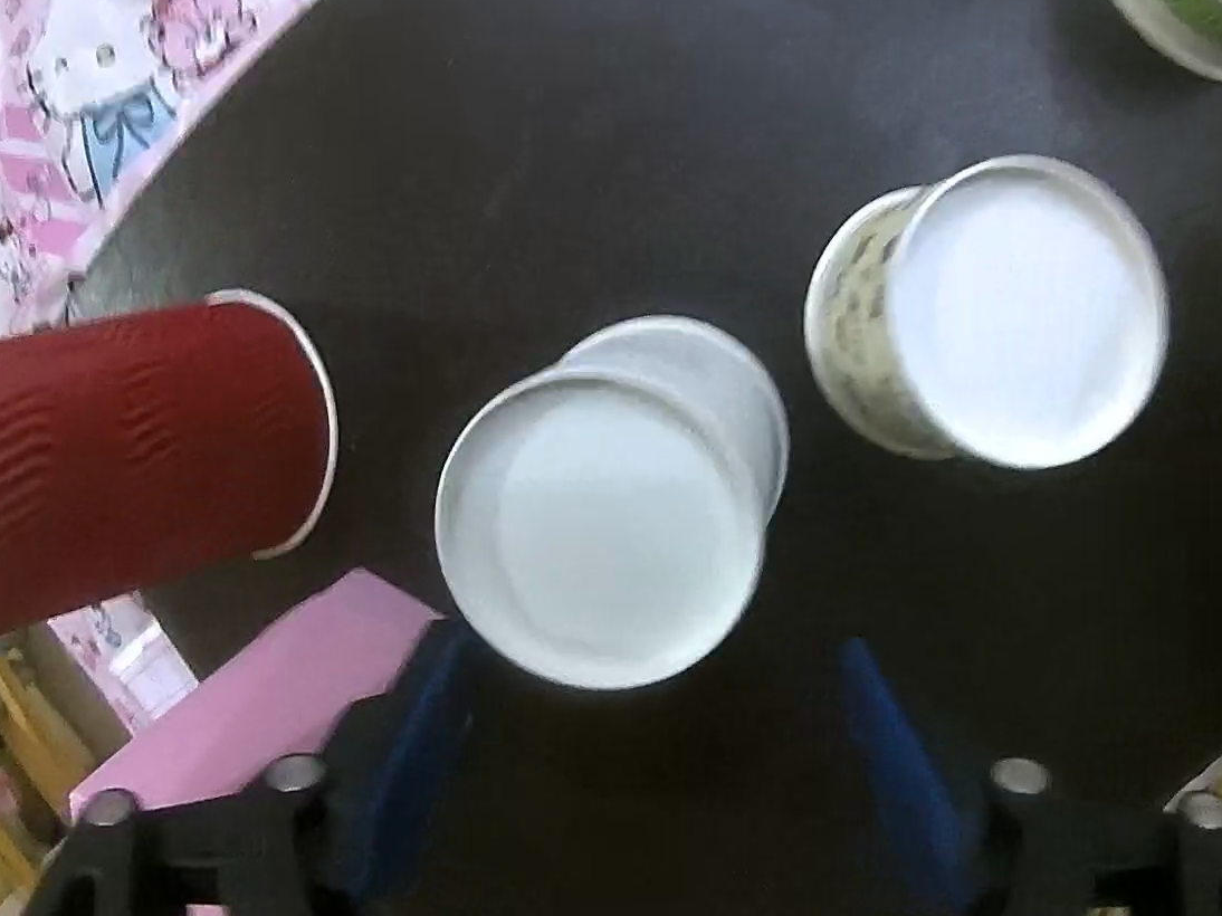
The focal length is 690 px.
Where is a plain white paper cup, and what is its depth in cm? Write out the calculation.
Location: (608, 517)
Endpoints: (539, 372), (713, 651)
Size in the image = √((713 - 539)² + (651 - 372)²) = 329 px
True size ≈ 5.1 cm
Depth = focal length · true size / size in the image = 690 · 5.1 / 329 = 10.7 cm
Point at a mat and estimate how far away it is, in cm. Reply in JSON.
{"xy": [597, 82], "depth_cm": 16.7}
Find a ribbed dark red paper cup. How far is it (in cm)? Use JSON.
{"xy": [116, 461], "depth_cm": 11.5}
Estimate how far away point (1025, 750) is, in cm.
18.7
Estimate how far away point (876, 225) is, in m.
0.14
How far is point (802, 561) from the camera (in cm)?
18.5
